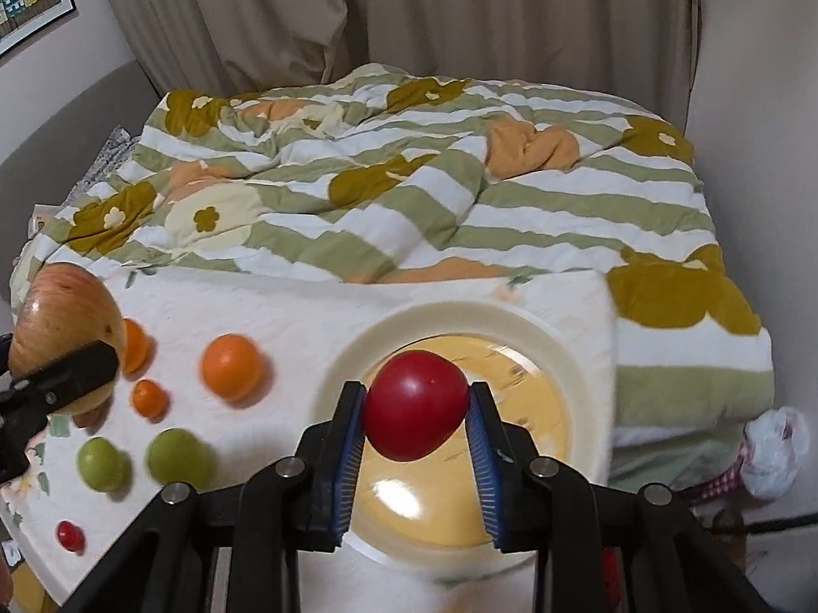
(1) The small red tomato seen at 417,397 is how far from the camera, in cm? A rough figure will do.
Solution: 10 cm.
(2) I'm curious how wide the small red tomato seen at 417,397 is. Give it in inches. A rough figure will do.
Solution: 1 in.
